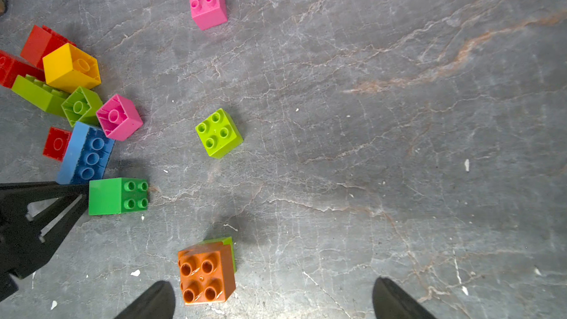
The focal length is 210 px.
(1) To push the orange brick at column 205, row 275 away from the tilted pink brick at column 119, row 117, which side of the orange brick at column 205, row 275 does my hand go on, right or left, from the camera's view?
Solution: Left
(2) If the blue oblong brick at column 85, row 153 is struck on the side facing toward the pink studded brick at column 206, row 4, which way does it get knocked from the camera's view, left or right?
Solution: Left
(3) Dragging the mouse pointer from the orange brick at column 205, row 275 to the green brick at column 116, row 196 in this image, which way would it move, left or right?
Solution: Left
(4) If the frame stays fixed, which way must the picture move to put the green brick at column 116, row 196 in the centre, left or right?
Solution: Right
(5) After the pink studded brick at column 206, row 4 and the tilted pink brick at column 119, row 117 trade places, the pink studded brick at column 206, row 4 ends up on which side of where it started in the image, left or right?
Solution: Left
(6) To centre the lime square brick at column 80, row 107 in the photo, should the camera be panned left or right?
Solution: Left
